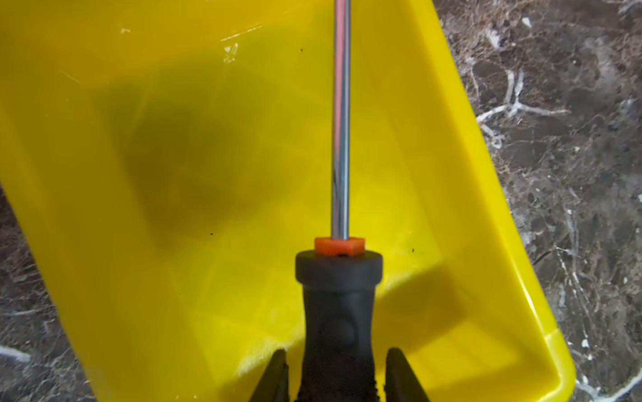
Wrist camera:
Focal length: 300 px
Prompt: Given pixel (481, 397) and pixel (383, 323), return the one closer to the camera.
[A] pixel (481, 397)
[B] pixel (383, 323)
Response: A

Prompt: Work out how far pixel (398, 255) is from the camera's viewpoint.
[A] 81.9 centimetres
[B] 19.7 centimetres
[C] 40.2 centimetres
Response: B

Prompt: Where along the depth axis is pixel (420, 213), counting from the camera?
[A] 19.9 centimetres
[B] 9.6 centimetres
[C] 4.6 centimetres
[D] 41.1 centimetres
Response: A

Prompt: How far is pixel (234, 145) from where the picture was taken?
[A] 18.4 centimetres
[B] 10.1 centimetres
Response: A

